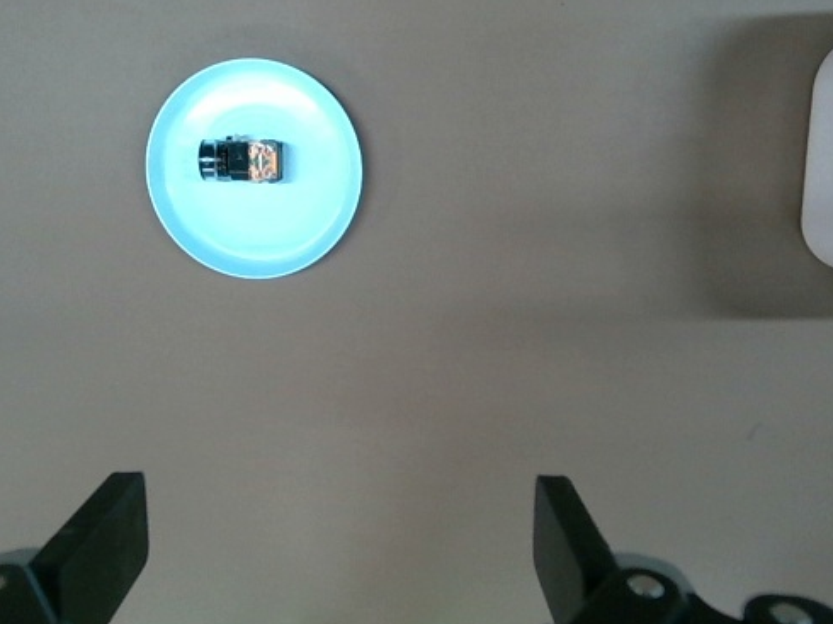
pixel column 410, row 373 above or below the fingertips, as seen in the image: above
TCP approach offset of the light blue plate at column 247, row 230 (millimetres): 422
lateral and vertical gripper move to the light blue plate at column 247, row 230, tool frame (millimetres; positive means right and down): [-109, -54]
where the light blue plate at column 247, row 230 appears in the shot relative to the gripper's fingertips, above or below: above
